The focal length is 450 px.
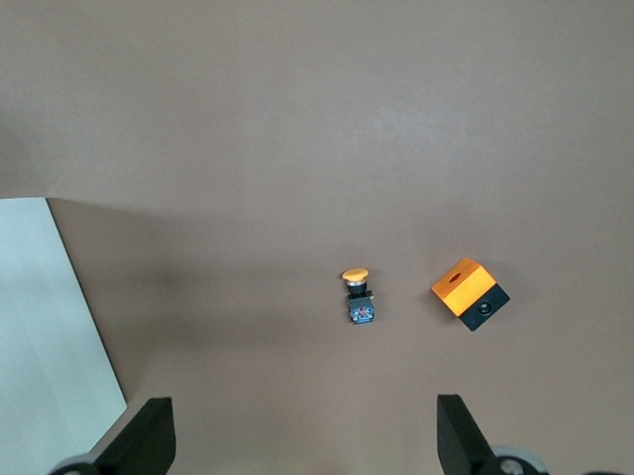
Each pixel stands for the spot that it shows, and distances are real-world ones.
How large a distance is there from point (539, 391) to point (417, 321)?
231 mm

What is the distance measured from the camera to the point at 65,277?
0.663 metres

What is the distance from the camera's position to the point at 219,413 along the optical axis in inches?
28.18

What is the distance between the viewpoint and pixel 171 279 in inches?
27.15

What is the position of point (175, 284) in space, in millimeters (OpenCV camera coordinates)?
(-216, 72, 691)

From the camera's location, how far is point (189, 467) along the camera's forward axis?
73.0 cm

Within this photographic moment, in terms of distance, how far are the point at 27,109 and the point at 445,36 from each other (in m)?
0.614

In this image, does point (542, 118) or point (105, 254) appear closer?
point (542, 118)

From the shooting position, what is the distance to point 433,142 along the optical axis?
2.134 ft

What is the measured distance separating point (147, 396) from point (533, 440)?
0.626 meters

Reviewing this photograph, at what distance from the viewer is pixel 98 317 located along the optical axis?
0.700 m

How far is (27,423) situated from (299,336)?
0.356 m

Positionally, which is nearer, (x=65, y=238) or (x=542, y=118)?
(x=542, y=118)

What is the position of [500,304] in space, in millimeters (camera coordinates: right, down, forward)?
(252, 92, 603)

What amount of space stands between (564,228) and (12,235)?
766mm

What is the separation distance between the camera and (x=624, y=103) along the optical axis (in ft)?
2.078

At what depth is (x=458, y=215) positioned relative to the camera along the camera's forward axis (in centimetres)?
66.3

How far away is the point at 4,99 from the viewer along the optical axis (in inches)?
26.06

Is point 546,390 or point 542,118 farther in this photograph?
point 546,390

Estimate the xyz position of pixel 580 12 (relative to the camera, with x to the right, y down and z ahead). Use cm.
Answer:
(37.5, -32.2, 61.9)

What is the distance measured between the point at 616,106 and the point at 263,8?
530 mm
